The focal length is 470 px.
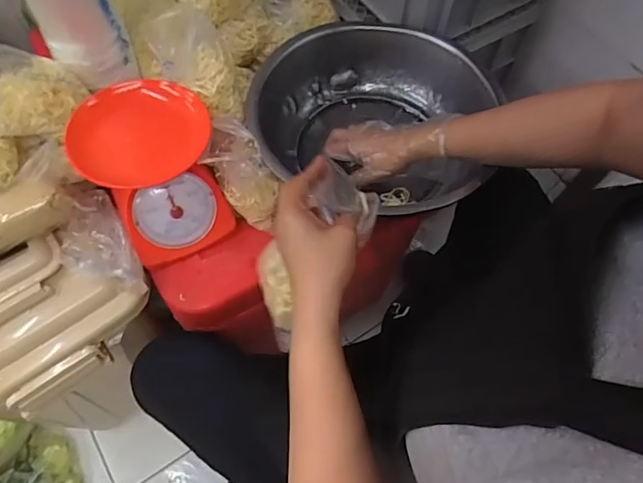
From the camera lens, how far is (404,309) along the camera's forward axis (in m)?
0.776

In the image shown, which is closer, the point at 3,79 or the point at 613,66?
the point at 3,79

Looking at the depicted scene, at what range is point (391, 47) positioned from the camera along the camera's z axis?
2.480 feet

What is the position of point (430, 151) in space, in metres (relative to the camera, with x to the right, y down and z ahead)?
(0.141, -0.116, 0.603)

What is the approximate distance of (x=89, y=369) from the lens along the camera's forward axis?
610mm

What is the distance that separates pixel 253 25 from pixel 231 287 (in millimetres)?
412

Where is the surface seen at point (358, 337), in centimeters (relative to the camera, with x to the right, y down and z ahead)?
(9.6, 24.5, 120.4)

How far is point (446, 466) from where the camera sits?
28.1 cm

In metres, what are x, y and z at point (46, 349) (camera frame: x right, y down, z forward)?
(-0.343, 0.135, 0.585)

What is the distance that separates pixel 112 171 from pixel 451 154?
0.406 meters

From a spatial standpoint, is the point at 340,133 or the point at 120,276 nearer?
the point at 120,276

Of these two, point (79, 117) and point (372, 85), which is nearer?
point (79, 117)

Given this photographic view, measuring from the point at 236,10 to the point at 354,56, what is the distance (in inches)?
7.70

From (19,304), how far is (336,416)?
0.433 meters

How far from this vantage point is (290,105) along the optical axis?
0.767 meters

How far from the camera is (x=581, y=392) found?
0.722 feet

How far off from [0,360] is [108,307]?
0.142 meters

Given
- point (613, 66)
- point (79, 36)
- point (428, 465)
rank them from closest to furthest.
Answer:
point (428, 465) < point (79, 36) < point (613, 66)

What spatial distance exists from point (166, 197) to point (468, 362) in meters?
0.517

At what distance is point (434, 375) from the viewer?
2.428 feet

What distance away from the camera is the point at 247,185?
0.606m

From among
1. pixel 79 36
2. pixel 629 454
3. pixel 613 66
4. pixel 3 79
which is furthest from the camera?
pixel 613 66

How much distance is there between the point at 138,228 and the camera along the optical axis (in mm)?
619
